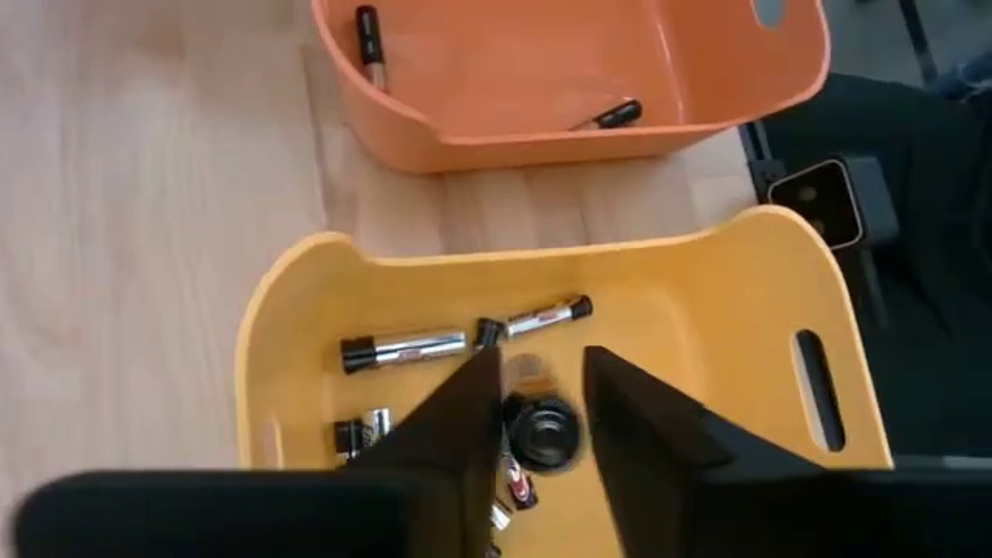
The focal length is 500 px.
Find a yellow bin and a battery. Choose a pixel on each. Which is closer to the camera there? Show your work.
Yellow bin: pixel (707, 296), depth ≈ 23.7 cm
Battery: pixel (369, 351), depth ≈ 20.4 cm
Compare the depths: 20.4 < 23.7
Answer: battery
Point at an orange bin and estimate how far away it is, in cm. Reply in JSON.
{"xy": [507, 68], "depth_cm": 25.7}
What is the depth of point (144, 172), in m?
0.20
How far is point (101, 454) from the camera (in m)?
0.18
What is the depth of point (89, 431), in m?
0.18
